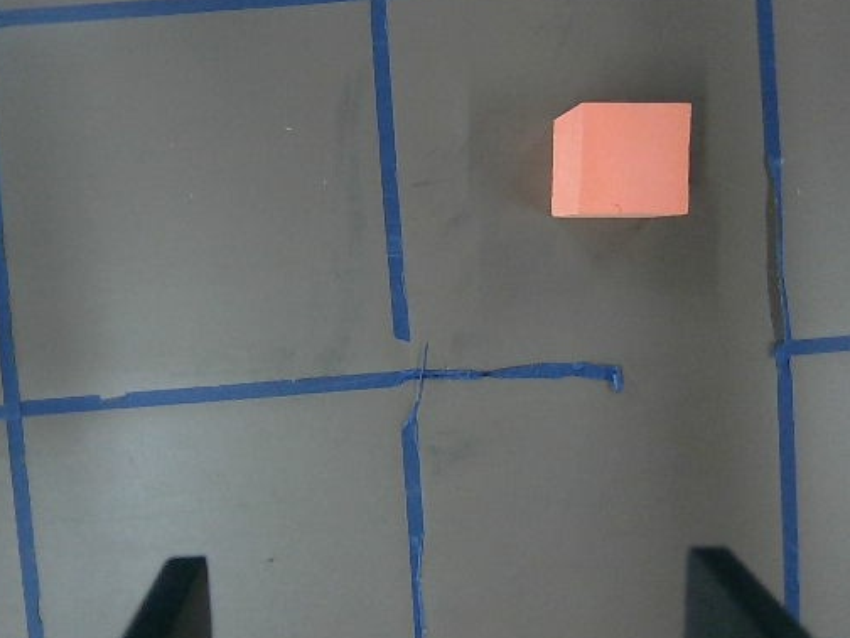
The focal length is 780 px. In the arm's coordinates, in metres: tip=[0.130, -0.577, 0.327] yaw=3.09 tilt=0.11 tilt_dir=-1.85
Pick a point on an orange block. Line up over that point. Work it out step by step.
Orange block: pixel (619, 151)
Where the gripper would land: (396, 381)
Error right in the image ≈ 0.120 m
Error up in the image ≈ 0.128 m
Image right, in the arm's axes = (cos(yaw), sin(yaw)) = (cos(3.09), sin(3.09)) = (-0.999, 0.052)
Image up, in the arm's axes = (-sin(yaw), cos(yaw)) = (-0.052, -0.999)
Move = error right · image right + error up · image up = 0.120 · (-0.999, 0.052) + 0.128 · (-0.052, -0.999) = (-0.127, -0.122) m
Target = tip + move = (0.130, -0.577) + (-0.127, -0.122) = (0.003, -0.699) m
Length of the move = √((-0.127)² + (-0.122)²) = 0.176 m
Lined up to begin with (within 0.02 m)? 0.176 ≥ 0.02, so no
